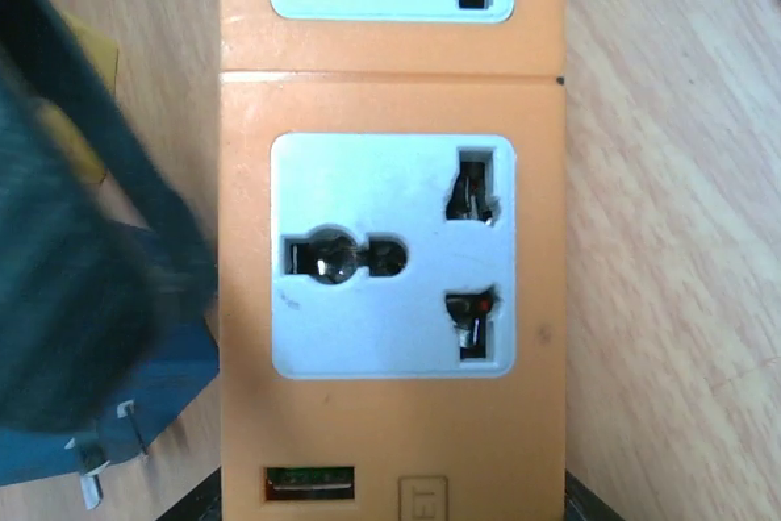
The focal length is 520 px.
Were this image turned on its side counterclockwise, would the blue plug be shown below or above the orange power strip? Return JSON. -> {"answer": "below"}
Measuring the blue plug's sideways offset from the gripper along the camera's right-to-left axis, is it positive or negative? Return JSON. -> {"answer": "positive"}
